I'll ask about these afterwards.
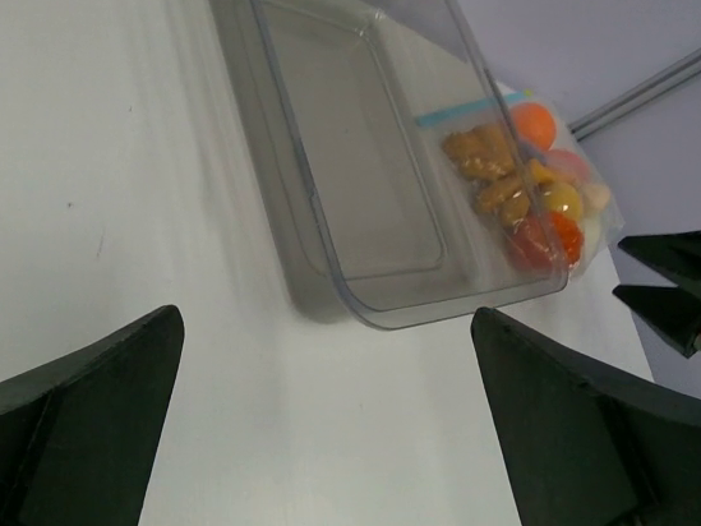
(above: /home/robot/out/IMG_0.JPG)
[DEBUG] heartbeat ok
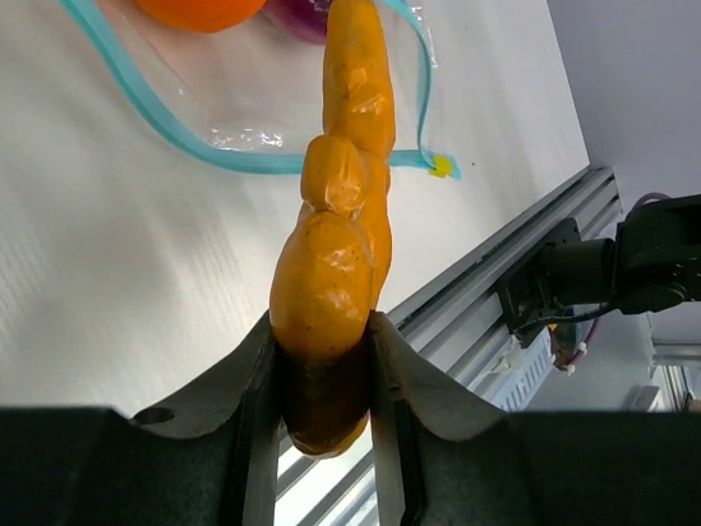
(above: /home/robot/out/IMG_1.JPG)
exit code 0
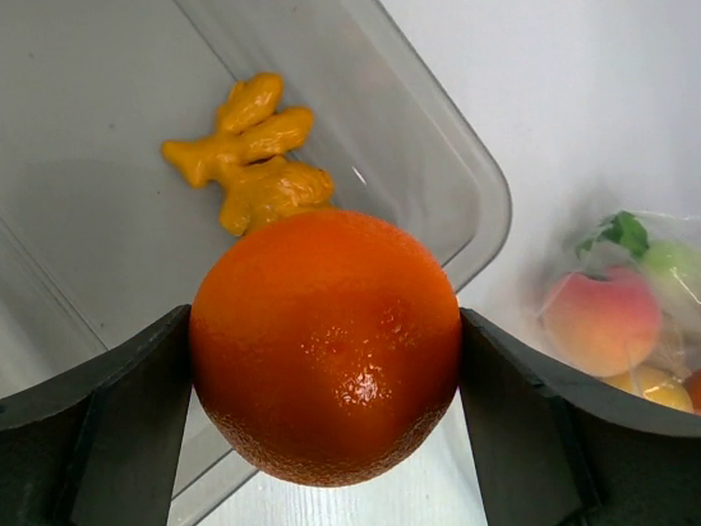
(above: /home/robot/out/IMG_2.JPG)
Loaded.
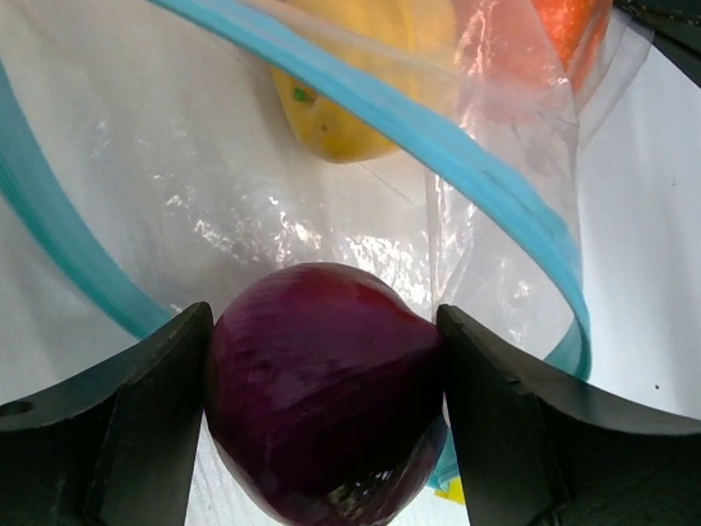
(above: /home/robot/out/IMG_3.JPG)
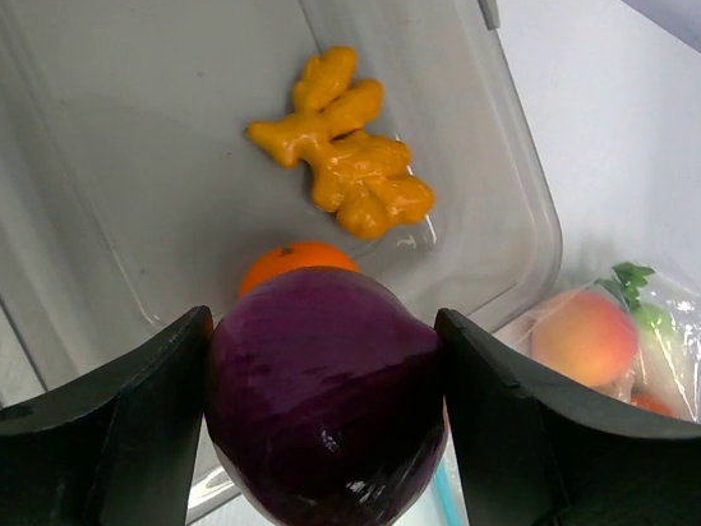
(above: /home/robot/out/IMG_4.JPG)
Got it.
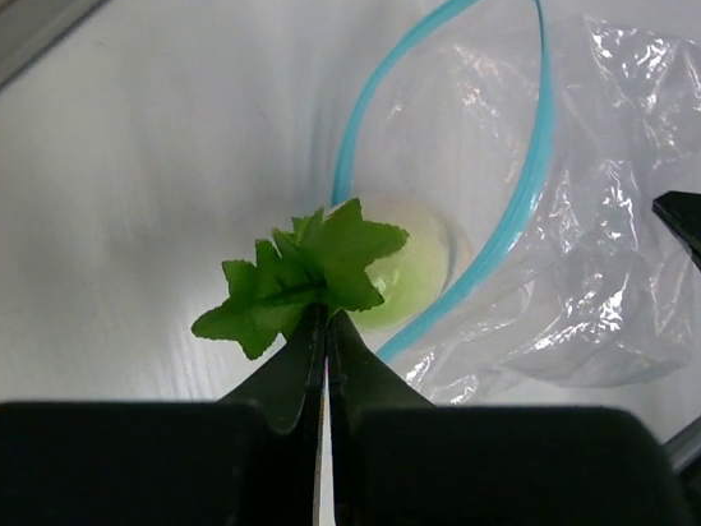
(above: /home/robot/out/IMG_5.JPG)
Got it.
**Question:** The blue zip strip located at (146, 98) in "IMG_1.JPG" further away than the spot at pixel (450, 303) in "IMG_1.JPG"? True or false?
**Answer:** False.

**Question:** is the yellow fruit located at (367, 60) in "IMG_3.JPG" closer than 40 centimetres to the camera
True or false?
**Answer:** True.

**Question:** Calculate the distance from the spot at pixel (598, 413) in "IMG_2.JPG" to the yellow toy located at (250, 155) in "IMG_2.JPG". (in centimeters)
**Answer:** 27.9 centimetres.

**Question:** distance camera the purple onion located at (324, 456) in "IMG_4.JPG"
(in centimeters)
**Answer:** 10.4 centimetres.

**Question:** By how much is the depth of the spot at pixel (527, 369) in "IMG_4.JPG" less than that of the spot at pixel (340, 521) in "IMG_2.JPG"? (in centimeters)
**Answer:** 23.5 centimetres.

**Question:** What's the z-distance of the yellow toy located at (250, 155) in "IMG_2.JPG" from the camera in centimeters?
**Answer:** 31.7 centimetres.

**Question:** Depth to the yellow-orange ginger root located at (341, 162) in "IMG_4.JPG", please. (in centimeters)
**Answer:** 32.1 centimetres.

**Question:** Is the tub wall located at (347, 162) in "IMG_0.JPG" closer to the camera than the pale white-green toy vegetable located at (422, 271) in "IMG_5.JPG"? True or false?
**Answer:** False.

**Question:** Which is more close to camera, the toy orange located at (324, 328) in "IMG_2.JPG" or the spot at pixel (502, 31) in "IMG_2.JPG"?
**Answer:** The toy orange located at (324, 328) in "IMG_2.JPG".

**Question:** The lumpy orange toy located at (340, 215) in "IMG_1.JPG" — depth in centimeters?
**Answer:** 11.9 centimetres.

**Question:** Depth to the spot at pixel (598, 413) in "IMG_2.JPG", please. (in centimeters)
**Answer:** 7.3 centimetres.

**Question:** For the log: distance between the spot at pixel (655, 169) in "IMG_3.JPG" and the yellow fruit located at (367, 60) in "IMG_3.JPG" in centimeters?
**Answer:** 25.4 centimetres.

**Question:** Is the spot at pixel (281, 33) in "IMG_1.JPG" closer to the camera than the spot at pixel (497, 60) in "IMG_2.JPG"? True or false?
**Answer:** True.

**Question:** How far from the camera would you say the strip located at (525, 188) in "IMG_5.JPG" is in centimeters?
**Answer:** 33.5 centimetres.

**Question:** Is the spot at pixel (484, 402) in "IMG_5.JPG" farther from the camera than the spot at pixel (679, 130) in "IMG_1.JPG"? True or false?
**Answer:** False.

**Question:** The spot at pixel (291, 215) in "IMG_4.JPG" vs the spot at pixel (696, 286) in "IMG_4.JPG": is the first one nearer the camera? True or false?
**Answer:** True.

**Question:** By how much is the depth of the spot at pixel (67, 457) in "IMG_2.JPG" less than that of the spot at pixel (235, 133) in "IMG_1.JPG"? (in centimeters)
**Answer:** 19.4 centimetres.

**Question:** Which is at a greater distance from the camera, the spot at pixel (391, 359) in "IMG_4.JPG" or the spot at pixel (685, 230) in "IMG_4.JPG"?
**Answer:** The spot at pixel (685, 230) in "IMG_4.JPG".

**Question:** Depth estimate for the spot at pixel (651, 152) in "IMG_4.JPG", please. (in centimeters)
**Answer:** 49.9 centimetres.

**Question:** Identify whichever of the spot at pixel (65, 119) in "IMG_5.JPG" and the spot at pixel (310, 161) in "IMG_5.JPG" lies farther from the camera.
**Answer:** The spot at pixel (310, 161) in "IMG_5.JPG".

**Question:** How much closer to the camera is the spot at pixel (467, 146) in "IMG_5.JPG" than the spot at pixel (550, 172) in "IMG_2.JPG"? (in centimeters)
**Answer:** 9.5 centimetres.

